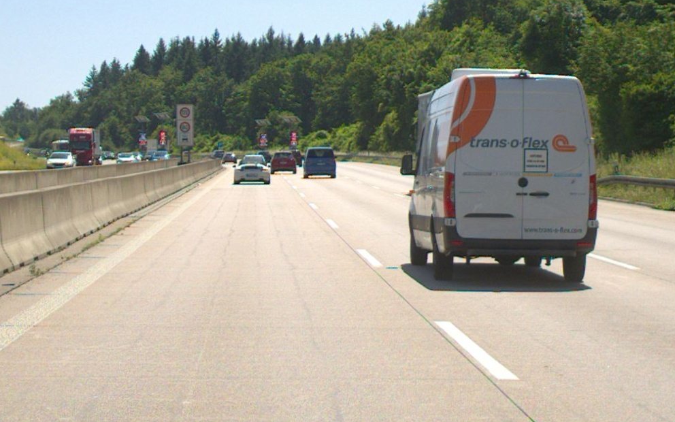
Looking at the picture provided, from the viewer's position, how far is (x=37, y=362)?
18.4 metres

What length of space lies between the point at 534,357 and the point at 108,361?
11.4 feet

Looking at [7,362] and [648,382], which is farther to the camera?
[7,362]

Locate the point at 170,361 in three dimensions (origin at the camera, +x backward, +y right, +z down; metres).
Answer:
(-18.39, -1.32, 1.18)

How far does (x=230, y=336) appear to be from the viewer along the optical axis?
68.8 feet

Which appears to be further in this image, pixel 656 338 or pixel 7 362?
pixel 656 338

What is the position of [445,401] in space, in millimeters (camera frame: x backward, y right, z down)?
(-15528, 716, 1261)

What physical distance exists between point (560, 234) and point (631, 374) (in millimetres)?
9662

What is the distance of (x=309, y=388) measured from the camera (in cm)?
1632

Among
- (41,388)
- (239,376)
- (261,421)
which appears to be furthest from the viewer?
(239,376)

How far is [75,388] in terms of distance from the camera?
53.3 feet

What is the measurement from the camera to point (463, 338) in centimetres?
2074

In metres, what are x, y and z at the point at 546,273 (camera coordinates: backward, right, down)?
(-29.00, 2.60, 0.78)

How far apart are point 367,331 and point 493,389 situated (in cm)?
521

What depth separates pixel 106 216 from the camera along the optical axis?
46.7 meters

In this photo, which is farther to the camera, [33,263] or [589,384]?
[33,263]

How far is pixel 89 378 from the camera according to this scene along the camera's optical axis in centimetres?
1695

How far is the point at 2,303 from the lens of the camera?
25297 millimetres

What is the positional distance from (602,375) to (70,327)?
620 centimetres

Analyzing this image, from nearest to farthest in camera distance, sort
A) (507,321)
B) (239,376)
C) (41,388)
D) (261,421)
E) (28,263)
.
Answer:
(261,421)
(41,388)
(239,376)
(507,321)
(28,263)

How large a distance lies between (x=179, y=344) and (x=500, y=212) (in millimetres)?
7956

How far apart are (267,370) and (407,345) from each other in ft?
8.97

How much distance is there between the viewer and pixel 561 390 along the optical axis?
1645 cm
